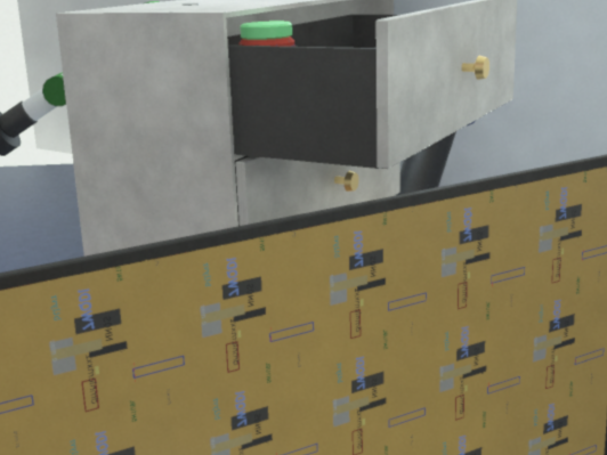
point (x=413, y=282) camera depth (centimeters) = 67.6
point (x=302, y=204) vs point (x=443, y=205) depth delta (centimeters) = 37.8
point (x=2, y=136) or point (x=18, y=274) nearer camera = point (x=18, y=274)
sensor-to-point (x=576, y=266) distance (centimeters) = 76.4
